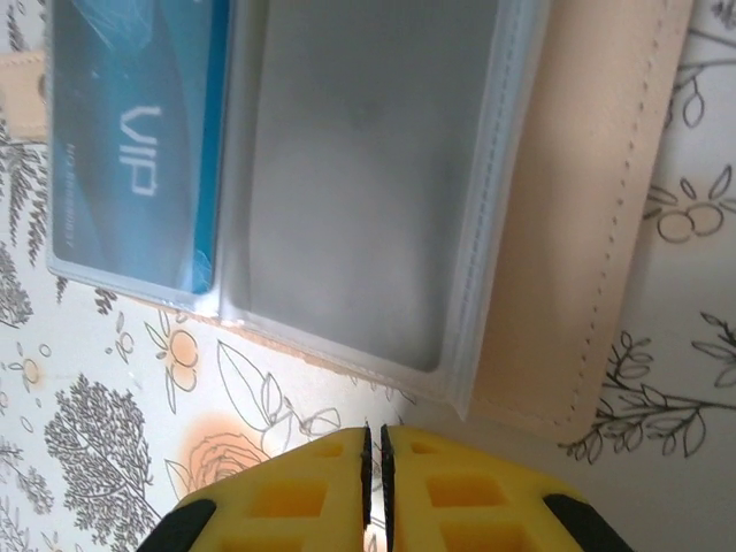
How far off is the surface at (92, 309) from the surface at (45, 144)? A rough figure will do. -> 2 in.
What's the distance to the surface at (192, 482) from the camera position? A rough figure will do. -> 5 in.
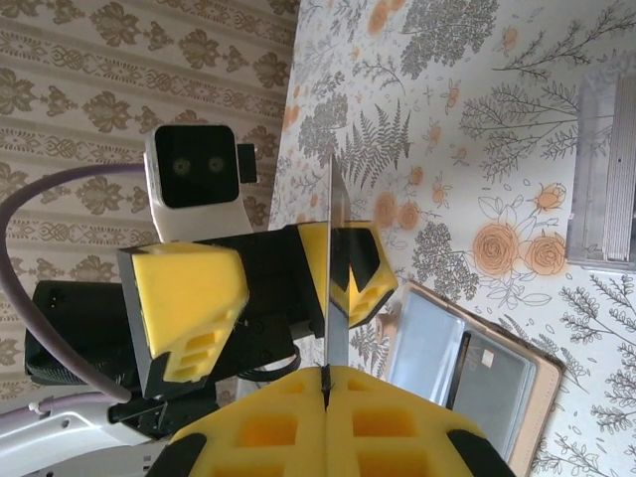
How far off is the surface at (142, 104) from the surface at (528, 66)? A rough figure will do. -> 24 in.
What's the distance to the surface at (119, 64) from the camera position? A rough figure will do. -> 25 in.
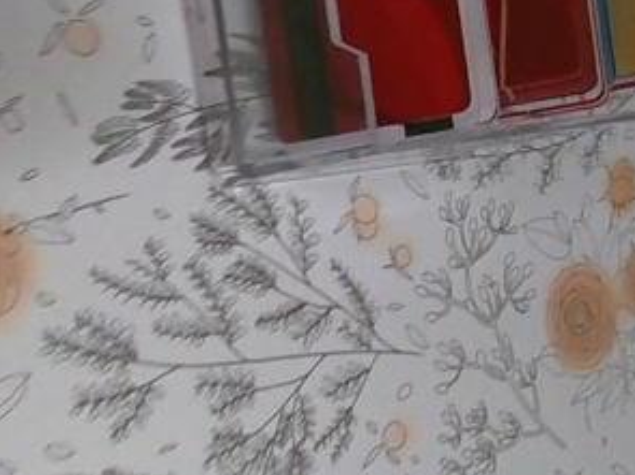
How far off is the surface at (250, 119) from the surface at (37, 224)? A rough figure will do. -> 3 in.
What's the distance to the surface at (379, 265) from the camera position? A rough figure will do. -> 10 in.
